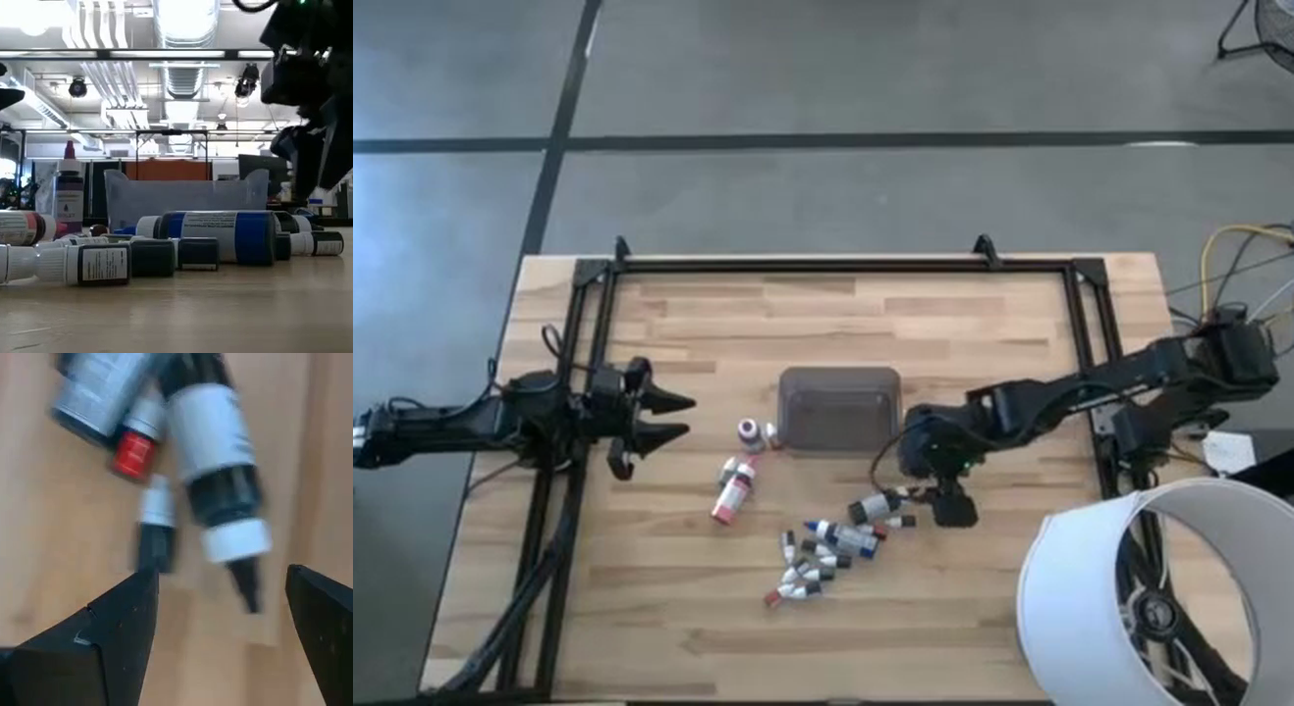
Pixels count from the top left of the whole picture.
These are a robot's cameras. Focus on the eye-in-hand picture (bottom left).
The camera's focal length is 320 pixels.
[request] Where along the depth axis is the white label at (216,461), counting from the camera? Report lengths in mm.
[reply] 135 millimeters
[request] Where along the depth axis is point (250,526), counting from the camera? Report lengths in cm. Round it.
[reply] 13 centimeters
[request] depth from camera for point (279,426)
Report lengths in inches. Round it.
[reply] 6 inches
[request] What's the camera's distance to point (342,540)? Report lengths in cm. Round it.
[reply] 14 centimeters
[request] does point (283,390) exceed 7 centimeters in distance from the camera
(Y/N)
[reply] Y
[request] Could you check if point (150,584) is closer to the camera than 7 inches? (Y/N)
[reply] Y
